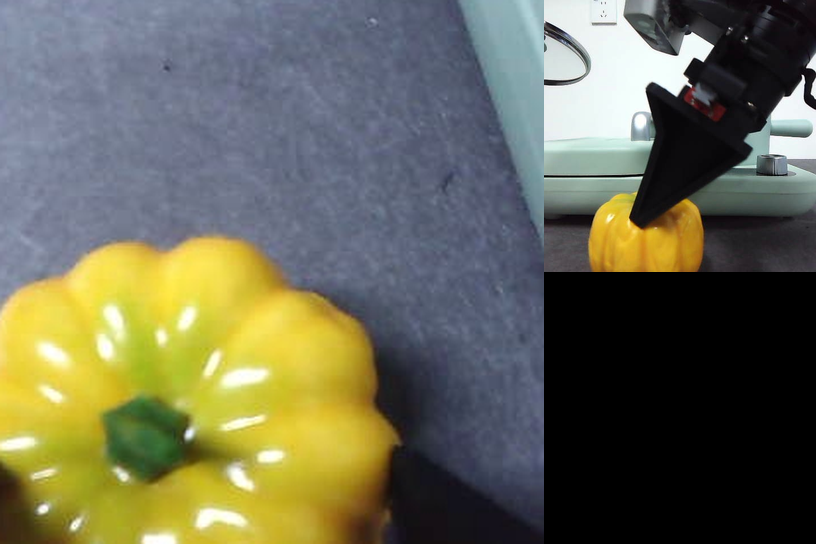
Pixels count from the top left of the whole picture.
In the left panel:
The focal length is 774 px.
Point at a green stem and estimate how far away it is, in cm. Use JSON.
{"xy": [146, 434], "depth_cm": 11.1}
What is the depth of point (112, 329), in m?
0.12
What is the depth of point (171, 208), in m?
0.18
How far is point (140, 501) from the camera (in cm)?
11.3
